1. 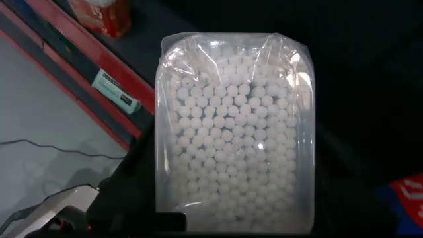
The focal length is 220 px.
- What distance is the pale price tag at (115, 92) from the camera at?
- It's roughly 74.1 centimeters from the lens.
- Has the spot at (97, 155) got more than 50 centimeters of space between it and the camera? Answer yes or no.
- Yes.
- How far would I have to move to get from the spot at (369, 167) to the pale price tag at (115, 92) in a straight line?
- roughly 72.0 centimeters
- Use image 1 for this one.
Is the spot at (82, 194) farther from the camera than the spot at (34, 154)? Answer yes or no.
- No.
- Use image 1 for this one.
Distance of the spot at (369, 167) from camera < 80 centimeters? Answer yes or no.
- Yes.
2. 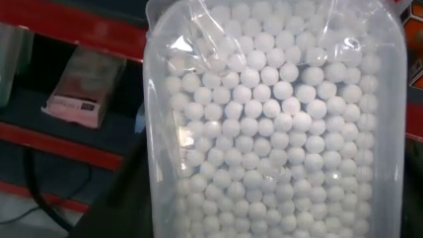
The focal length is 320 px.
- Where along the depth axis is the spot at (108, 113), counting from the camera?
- Approximately 77.6 centimeters.
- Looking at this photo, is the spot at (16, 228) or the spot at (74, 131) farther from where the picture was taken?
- The spot at (16, 228), I'd say.
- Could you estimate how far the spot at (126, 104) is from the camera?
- Around 79.1 centimeters.
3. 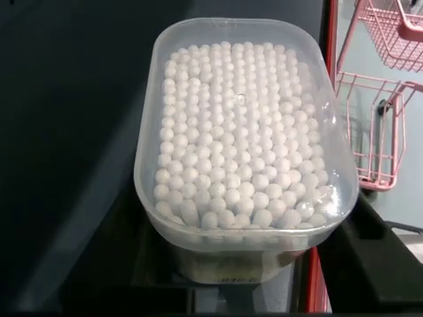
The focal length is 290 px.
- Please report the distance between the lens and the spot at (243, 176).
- Its depth is about 8.8 centimeters.
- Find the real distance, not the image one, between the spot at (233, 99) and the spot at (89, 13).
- Estimated: 24.7 centimeters.
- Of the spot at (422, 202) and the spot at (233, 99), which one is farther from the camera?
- Farther: the spot at (422, 202)
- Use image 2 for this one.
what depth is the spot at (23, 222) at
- That's 114.5 centimeters.
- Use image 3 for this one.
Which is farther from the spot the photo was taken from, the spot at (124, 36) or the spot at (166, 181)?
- The spot at (124, 36).
